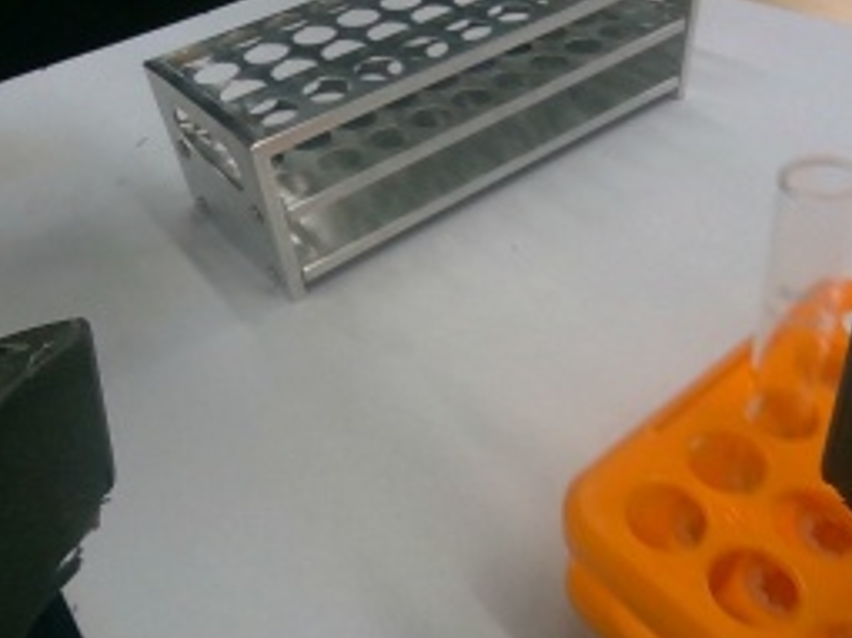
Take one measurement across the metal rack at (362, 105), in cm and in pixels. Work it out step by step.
Real size ≈ 25.7 cm
Opposite edges: (192, 189), (692, 9)
Apparent size = √((692 − 192)² + (189 − 9)²) = 531 px
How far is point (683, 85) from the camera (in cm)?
37.9
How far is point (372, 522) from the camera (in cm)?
22.4
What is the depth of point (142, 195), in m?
0.370
